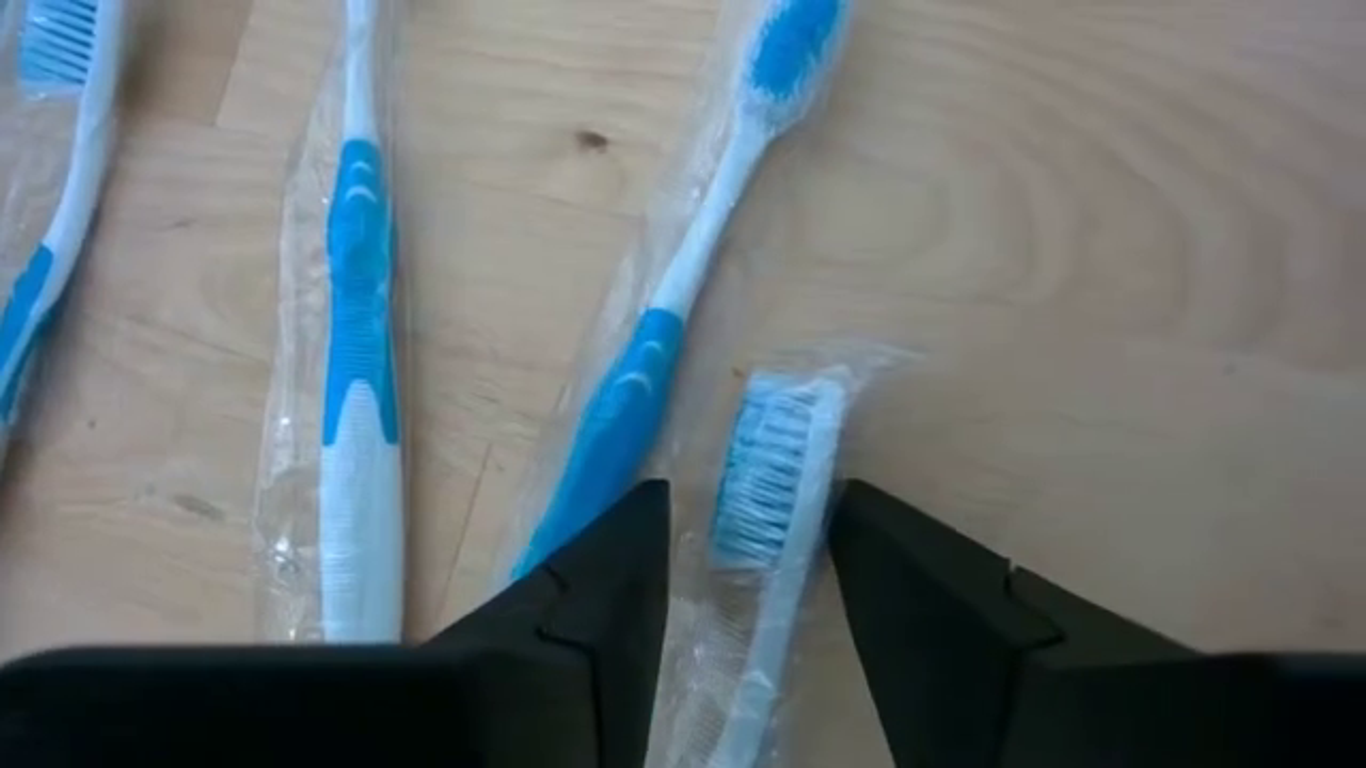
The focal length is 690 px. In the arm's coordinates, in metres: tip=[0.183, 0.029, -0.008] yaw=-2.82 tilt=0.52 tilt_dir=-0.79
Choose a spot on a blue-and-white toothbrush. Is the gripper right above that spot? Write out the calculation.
Blue-and-white toothbrush: at (784, 438)
Where the gripper would land: (754, 501)
Offset right in the picture ≈ 0.005 m
Offset up in the picture ≈ 0.010 m
Picture right, in the arm's axes = (cos(yaw), sin(yaw)) = (cos(-2.82), sin(-2.82)) = (-0.949, -0.316)
Picture up, in the arm's axes = (-sin(yaw), cos(yaw)) = (0.316, -0.949)
Move = offset right × picture right + offset up × picture up = 0.005 × (-0.949, -0.316) + 0.010 × (0.316, -0.949) = (-0.002, -0.011) m
Target = tip + move = (0.183, 0.029) + (-0.002, -0.011) = (0.181, 0.018) m
Length of the move = √((-0.002)² + (-0.011)²) = 0.011 m
Lined up (within 0.02 m)? 0.011 < 0.02, so yes
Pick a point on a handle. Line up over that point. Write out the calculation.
Handle: at (624, 414)
Where the gripper would land: (754, 501)
Offset right in the picture ≈ -0.023 m
Offset up in the picture ≈ 0.014 m
Picture right, in the arm's axes = (cos(yaw), sin(yaw)) = (cos(-2.82), sin(-2.82)) = (-0.949, -0.316)
Picture up, in the arm's axes = (-sin(yaw), cos(yaw)) = (0.316, -0.949)
Move = offset right × picture right + offset up × picture up = -0.023 × (-0.949, -0.316) + 0.014 × (0.316, -0.949) = (0.026, -0.006) m
Target = tip + move = (0.183, 0.029) + (0.026, -0.006) = (0.209, 0.023) m
Length of the move = √(0.026² + (-0.006)²) = 0.027 m
Lined up before the move (within 0.02 m)? 0.027 ≥ 0.02, so no
